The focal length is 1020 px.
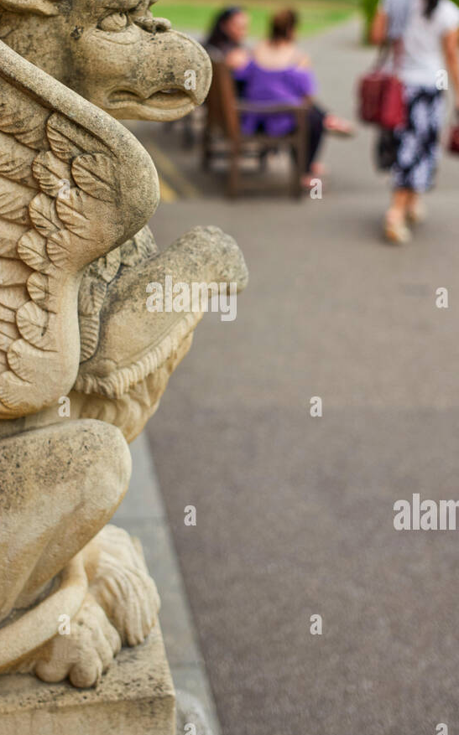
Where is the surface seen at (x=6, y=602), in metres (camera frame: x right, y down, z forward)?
(-0.45, 0.47, 2.03)

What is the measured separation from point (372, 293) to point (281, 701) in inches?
163

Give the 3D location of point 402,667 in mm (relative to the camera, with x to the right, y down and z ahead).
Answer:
(574, 999, 3451)

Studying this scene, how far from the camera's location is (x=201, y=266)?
2082 mm

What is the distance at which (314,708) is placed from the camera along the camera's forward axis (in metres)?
3.25

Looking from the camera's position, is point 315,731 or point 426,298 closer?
point 315,731

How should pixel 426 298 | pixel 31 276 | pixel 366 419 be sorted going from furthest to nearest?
pixel 426 298 > pixel 366 419 > pixel 31 276

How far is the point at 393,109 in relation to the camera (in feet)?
23.3

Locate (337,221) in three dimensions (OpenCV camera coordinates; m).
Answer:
(0.93, -1.26, 8.80)

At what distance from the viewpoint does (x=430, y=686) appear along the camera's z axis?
3.37 metres

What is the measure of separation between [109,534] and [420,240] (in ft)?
20.4

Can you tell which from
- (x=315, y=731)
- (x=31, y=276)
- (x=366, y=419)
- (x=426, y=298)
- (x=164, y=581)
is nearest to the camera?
(x=31, y=276)

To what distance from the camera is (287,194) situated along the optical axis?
31.8 ft

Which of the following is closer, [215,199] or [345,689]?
[345,689]

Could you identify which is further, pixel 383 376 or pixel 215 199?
pixel 215 199

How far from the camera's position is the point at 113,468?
200 centimetres

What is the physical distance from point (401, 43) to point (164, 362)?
5.60 m

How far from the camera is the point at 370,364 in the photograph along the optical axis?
19.4 ft

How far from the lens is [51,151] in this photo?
5.98 feet

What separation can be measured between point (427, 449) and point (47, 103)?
11.4 feet

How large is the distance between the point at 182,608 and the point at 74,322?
1.91 metres

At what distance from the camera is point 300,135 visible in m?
9.22

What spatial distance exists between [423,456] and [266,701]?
1.89 metres
